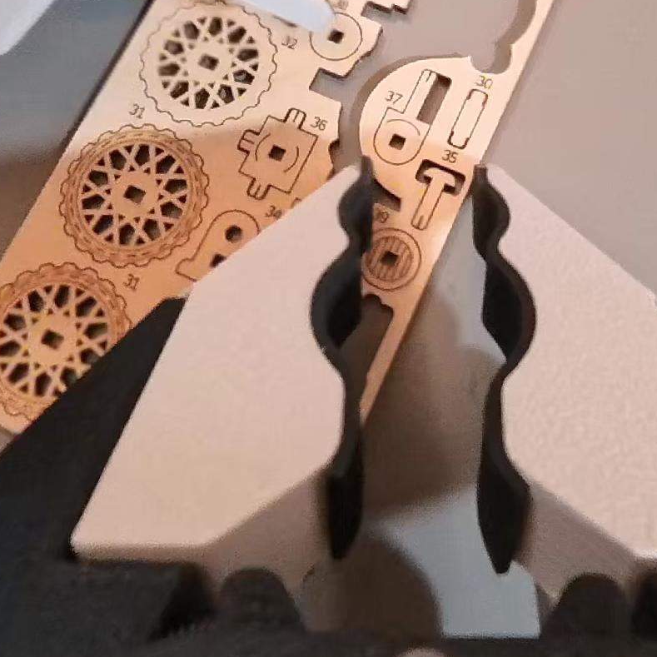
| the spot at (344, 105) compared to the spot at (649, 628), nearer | the spot at (649, 628) |
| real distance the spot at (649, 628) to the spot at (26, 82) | 17.3 cm |
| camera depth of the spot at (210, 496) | 7.4 cm |
